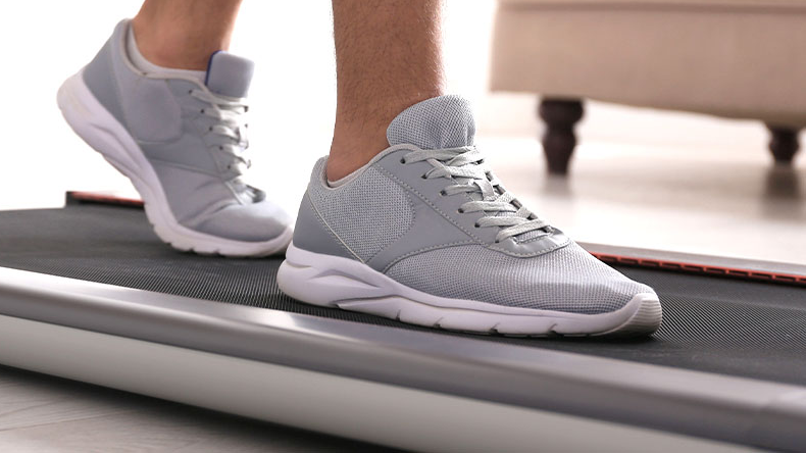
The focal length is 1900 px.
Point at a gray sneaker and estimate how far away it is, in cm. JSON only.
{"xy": [451, 245], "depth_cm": 139.8}
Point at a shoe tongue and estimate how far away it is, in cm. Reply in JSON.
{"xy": [435, 124], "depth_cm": 143.1}
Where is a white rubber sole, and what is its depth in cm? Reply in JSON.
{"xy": [440, 309], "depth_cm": 138.6}
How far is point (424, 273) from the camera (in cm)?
139.5
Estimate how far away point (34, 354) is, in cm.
143.2
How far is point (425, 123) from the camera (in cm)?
143.1
